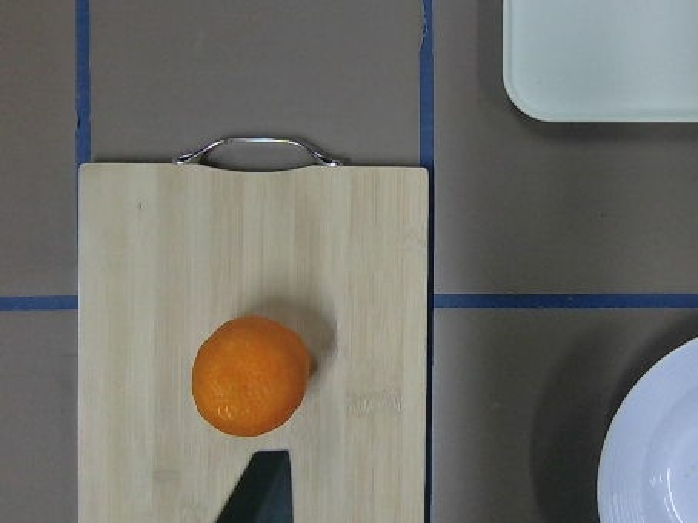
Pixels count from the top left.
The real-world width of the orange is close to 2.7 in.
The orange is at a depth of 16.7 in.
